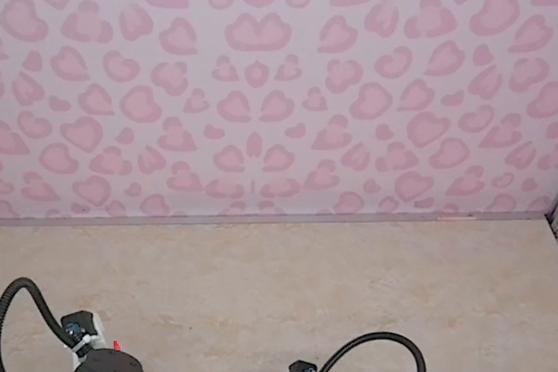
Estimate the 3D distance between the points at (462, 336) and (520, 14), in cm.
50.7
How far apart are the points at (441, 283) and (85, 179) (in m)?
0.679
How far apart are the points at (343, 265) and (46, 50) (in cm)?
62.4
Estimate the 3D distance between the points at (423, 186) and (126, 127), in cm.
57.0
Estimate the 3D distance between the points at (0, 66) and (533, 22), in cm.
83.3
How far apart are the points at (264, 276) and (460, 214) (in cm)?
43.3
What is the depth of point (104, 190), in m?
1.213
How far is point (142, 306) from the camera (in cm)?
111.0
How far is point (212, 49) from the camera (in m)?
1.002
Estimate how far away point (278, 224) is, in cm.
122.6
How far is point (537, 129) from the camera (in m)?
1.120
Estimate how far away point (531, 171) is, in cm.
119.0
